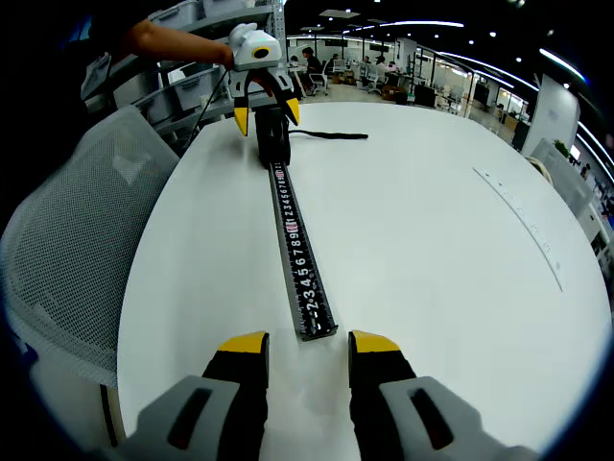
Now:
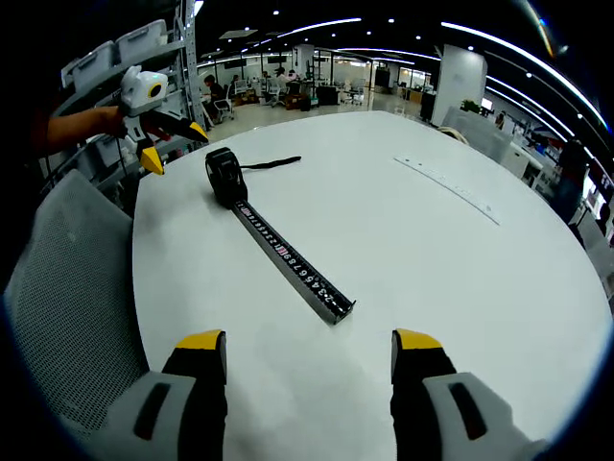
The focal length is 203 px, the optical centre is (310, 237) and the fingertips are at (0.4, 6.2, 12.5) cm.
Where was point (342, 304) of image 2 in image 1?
[323, 321]
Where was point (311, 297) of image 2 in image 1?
[293, 295]
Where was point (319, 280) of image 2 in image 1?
[313, 279]
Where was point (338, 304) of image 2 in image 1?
[318, 319]
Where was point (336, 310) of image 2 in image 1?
[311, 325]
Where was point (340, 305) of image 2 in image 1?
[321, 321]
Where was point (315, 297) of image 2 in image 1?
[296, 297]
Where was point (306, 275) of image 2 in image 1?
[303, 265]
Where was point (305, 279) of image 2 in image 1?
[298, 271]
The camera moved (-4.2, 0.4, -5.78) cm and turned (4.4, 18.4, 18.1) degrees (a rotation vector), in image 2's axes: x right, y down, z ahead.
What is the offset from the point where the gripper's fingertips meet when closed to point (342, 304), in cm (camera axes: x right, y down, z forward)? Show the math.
Match in image 1: (323, 321)
Lens distortion: small
Without the rotation = (323, 321) rotated by (-4.4, -18.4, -18.1) degrees = (287, 343)
Disparity in x = 287 - 342 = -55 px
Pixels from centre = 287 - 310 = -23 px
Depth = (focal length · move right - pixels from centre · move ahead) / disparity = (203 · (-4.2) - (-23) · (-5.78)) / (-55) = (-852.6 - 132.94) / (-55) = -985.54 / (-55) = 17.9 cm
Right of the camera ≈ 2.9 cm
Down from the camera ≈ 6.3 cm
Offset = (right, down, depth) - fingertips = (2.9, 6.3, 17.9) - (0.4, 6.2, 12.5) = (2.5, 0.1, 5.4) cm
Would closing now pinch that exact spot? no
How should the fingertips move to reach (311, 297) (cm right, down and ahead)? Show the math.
Match in image 1: (293, 295)
Lens distortion: small
Without the rotation = (293, 295) rotated by (-4.4, -18.4, -18.1) degrees = (247, 330)
Disparity in x = 247 - 311 = -64 px
Pixels from centre = 247 - 310 = -63 px
Depth = (focal length · move right - pixels from centre · move ahead) / disparity = (203 · (-4.2) - (-63) · (-5.78)) / (-64) = (-852.6 - 364.14) / (-64) = -1216.74 / (-64) = 19.0 cm
Right of the camera ≈ 0.1 cm
Down from the camera ≈ 5.8 cm
Offset = (right, down, depth) - fingertips = (0.1, 5.8, 19.0) - (0.4, 6.2, 12.5) = (-0.3, -0.4, 6.5) cm
Would closing now pinch that exact spot? no
